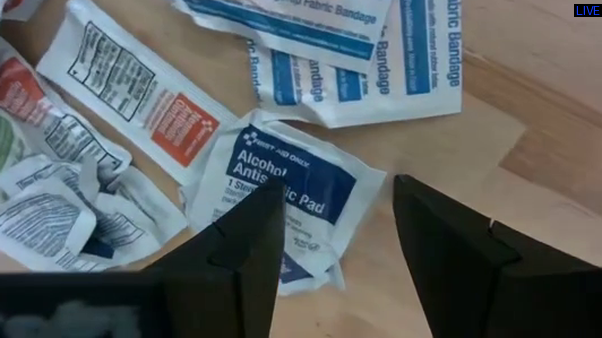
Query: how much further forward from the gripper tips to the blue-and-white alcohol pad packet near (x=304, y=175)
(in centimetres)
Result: 0.6
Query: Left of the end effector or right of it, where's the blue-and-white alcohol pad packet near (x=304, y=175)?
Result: left
